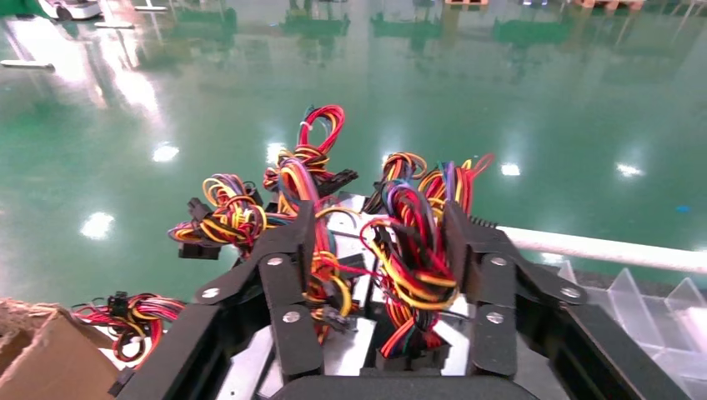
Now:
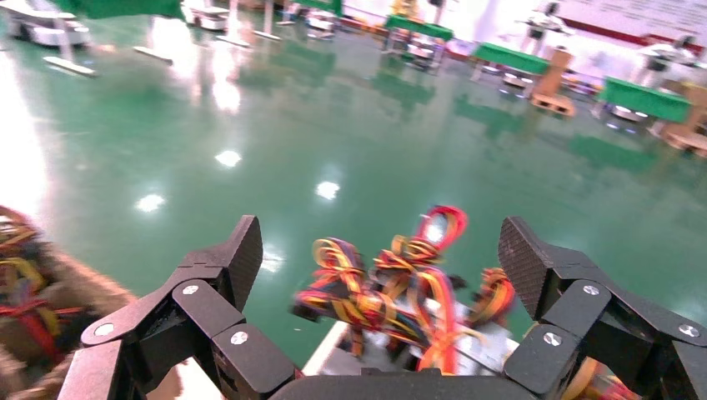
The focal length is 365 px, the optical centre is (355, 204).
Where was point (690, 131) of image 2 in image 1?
out of view
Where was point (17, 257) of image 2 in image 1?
out of view
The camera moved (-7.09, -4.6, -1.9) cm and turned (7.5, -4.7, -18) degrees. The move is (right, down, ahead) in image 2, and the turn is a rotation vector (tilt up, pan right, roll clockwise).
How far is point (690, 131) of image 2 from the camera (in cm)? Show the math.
Same point in image 1: out of view, so can't triangulate
Depth ~ 273.8 cm
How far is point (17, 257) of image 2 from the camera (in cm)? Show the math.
Same point in image 1: out of view, so can't triangulate
Depth ~ 42.4 cm
